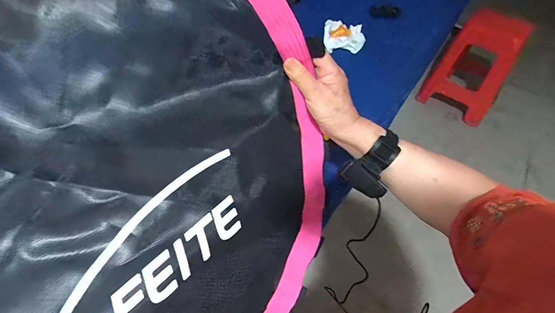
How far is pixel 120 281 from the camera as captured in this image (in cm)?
33.1

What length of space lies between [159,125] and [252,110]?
0.409 feet

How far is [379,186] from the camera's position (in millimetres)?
442

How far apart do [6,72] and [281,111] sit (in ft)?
1.09

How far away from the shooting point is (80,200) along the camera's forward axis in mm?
350

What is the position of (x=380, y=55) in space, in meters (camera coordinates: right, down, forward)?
(0.368, -0.359, 1.120)

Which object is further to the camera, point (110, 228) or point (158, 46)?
point (158, 46)

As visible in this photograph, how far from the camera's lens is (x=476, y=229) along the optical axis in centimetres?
36.9

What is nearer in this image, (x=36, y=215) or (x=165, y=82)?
(x=36, y=215)

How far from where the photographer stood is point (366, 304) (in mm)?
1170

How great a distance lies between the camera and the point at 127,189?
38.0 cm

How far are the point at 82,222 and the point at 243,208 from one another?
0.19 m

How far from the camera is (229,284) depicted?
0.39m

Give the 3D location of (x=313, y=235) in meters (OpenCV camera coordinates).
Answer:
(0.054, 0.119, 0.465)

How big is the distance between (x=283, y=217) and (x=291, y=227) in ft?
0.06

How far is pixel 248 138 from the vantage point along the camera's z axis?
430mm

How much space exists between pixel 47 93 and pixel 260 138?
267 millimetres

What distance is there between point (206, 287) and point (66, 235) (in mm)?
167

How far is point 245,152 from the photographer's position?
0.43m

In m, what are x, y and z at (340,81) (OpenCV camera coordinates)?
(0.084, -0.101, 0.423)

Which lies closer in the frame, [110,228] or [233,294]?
[110,228]
